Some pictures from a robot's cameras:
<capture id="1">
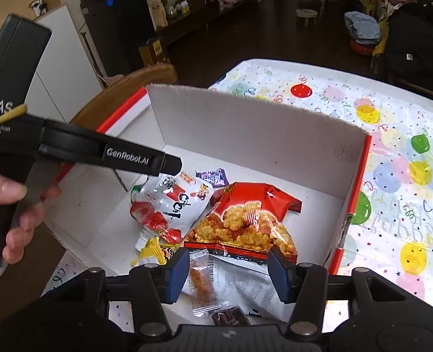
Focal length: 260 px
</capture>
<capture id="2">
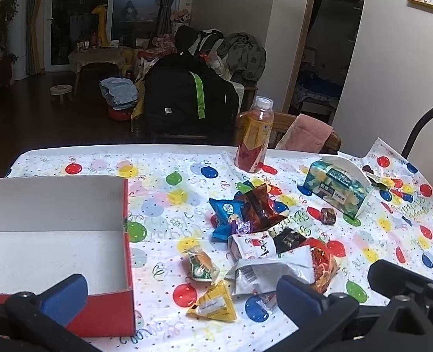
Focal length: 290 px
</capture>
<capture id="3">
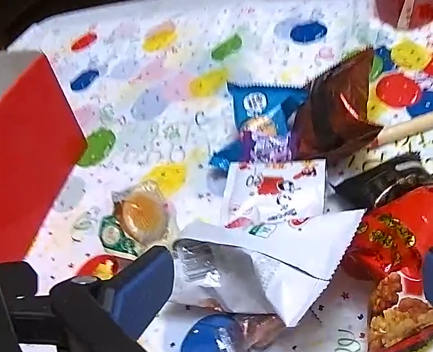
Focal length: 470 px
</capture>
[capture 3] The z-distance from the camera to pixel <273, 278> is 0.22 m.
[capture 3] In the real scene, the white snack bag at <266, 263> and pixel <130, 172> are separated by 0.21 m, point to point.
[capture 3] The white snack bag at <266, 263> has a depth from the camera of 0.23 m.
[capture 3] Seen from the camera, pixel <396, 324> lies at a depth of 0.22 m.
